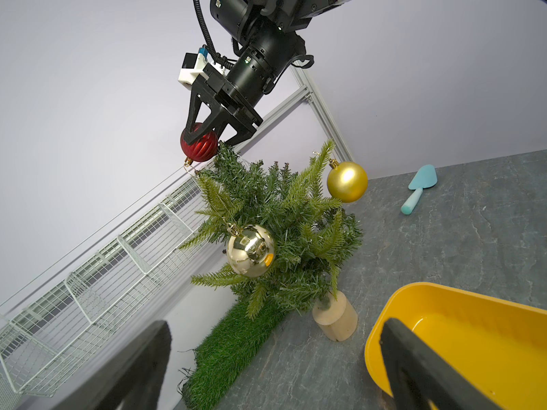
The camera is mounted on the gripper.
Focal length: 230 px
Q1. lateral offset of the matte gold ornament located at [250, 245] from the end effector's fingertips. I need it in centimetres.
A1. 2 centimetres to the left, approximately.

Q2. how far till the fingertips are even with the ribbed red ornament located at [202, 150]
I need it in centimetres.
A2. Approximately 28 centimetres.

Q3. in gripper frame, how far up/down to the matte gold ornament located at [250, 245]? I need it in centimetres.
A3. It's 7 centimetres down in the gripper's frame.

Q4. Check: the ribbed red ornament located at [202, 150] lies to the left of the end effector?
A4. Yes.

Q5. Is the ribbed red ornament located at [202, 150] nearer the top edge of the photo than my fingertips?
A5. Yes.

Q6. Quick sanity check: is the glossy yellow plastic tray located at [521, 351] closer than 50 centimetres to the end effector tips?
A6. Yes.

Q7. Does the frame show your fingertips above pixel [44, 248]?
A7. No.

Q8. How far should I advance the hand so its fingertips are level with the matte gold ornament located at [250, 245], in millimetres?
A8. Around 144 millimetres forward.

